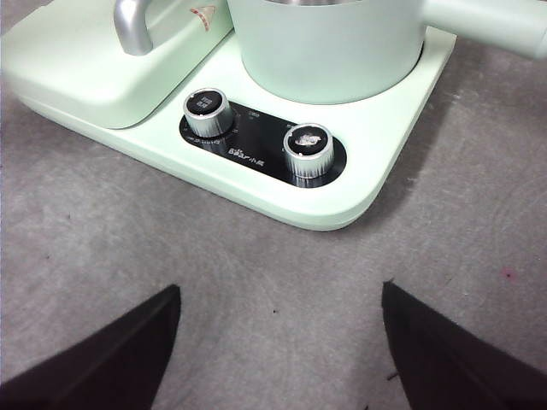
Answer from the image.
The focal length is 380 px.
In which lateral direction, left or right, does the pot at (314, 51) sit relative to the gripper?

Right

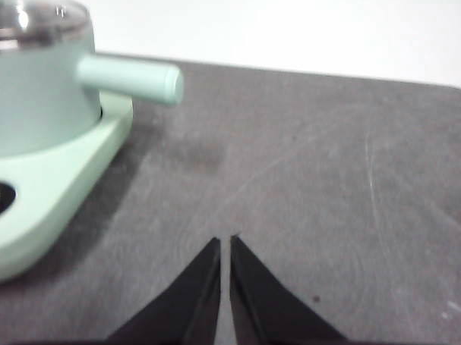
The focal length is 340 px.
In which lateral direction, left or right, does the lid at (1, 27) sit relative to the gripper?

Left

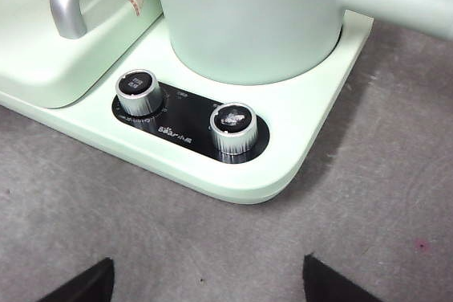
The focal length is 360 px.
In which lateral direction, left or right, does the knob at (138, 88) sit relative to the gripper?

Left

